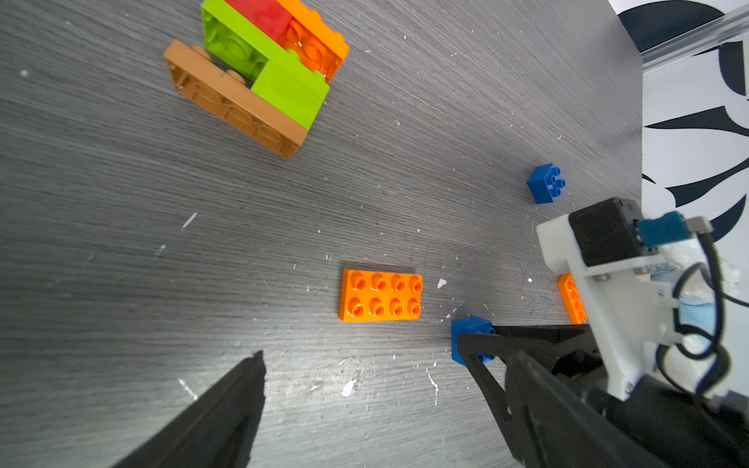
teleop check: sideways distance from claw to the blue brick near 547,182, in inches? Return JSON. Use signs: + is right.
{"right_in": 7.5}
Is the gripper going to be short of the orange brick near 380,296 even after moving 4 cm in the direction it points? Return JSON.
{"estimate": true}
